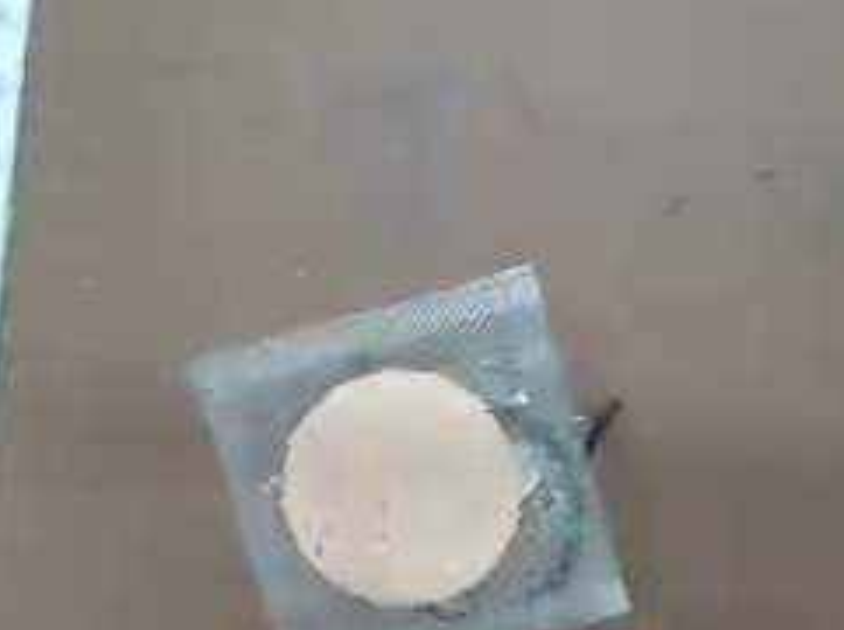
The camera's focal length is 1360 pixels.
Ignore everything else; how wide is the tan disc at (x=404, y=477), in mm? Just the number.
82
